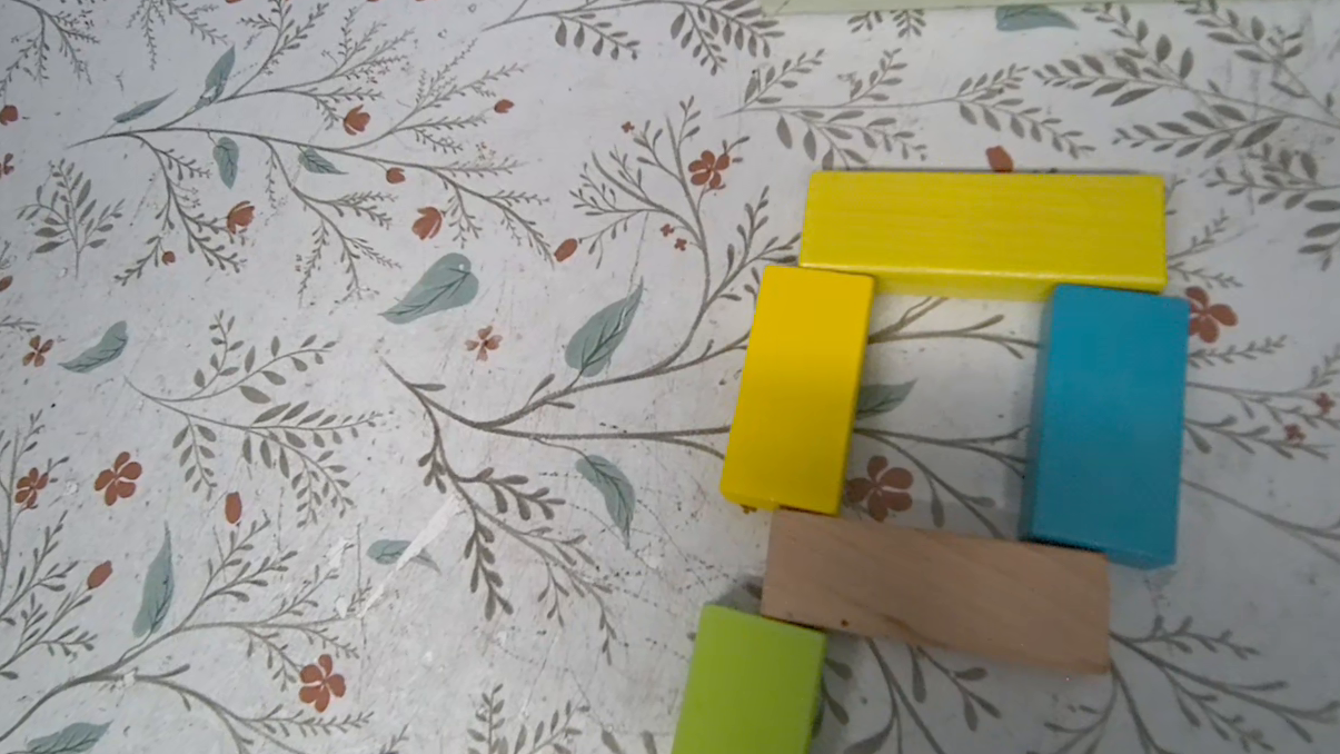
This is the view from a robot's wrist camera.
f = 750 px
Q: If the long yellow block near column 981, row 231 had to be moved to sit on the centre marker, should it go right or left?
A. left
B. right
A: A. left
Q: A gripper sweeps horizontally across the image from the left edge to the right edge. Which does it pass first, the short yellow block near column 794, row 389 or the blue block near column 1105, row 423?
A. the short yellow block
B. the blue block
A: A. the short yellow block
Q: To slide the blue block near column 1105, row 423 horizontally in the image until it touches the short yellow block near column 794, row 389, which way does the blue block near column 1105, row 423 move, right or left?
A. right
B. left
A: B. left
